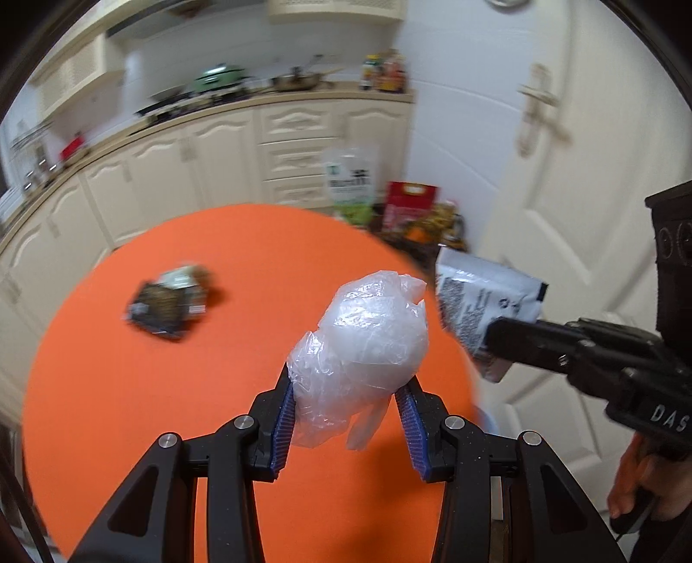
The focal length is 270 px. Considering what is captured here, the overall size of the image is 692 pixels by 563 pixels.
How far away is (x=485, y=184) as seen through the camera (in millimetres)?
845

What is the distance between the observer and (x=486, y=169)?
81.8 centimetres

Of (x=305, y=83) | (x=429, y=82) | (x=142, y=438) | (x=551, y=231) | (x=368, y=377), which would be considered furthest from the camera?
(x=305, y=83)

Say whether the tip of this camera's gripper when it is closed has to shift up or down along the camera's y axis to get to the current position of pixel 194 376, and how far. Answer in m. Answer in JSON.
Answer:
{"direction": "down", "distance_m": 0.029}

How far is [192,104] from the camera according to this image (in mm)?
1108

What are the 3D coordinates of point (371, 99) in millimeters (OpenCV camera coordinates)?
(120, -1061, 1169)

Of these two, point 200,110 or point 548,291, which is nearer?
point 548,291

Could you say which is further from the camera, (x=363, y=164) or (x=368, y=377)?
(x=363, y=164)

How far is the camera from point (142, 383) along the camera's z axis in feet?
0.655

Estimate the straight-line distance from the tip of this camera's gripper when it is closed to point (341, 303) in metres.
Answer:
0.040

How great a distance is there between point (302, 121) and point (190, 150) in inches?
25.09

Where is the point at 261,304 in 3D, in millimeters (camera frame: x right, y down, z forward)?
(-87, 2, 269)

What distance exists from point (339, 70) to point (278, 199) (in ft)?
3.277

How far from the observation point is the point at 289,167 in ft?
4.563

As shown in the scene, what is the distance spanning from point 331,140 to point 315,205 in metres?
0.424

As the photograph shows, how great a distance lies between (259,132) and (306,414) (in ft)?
4.946

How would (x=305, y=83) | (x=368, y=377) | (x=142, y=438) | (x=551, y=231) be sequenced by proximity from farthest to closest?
1. (x=305, y=83)
2. (x=551, y=231)
3. (x=142, y=438)
4. (x=368, y=377)

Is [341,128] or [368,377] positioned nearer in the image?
[368,377]

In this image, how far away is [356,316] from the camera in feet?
0.338

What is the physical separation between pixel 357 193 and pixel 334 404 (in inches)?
59.55

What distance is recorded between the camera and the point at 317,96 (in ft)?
3.664

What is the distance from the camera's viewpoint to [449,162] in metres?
1.040

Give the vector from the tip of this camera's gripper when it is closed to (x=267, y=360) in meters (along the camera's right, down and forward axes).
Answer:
(-0.069, 0.014, 0.096)

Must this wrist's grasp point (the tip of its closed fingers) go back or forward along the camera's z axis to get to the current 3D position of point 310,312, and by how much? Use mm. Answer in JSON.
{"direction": "forward", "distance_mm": 134}

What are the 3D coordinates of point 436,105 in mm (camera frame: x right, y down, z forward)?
(403, -906, 994)

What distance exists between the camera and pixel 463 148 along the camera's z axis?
35.89 inches

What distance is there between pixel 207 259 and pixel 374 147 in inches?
52.79
